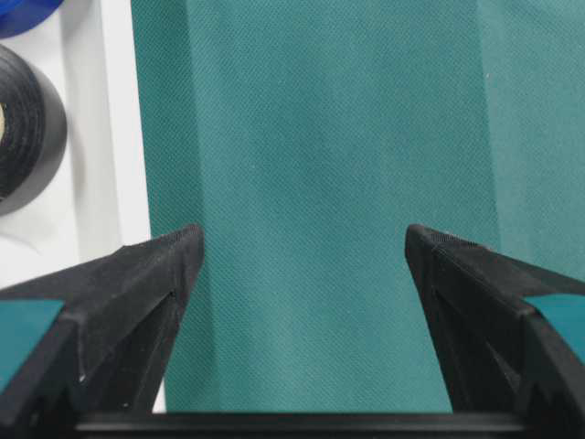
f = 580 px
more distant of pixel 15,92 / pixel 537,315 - Pixel 15,92
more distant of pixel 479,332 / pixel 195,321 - Pixel 195,321
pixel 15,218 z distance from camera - 23.7 cm
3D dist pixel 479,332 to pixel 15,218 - 19.4 cm
